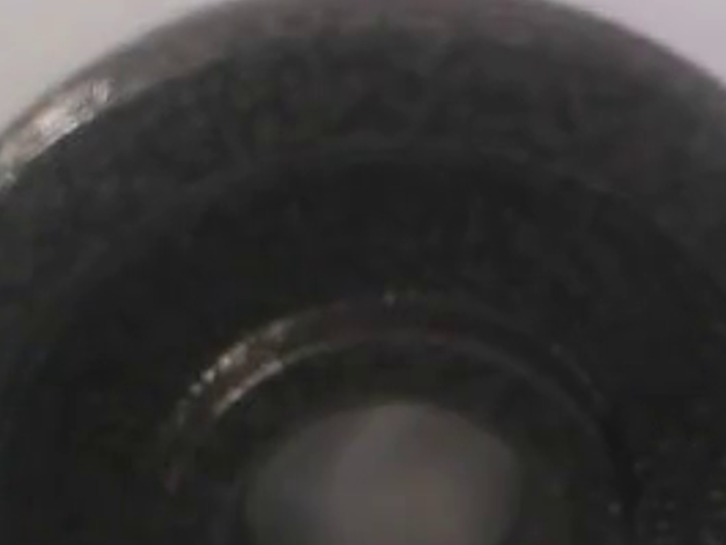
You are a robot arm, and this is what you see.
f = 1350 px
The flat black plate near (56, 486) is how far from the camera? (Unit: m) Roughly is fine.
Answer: 0.11 meters
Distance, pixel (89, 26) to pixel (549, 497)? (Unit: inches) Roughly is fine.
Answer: 2 inches
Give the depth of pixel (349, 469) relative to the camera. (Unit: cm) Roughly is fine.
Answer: 12 centimeters
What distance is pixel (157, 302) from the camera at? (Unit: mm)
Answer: 106 millimeters
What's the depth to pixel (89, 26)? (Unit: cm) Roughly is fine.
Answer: 12 centimeters
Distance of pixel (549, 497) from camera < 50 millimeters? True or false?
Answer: false
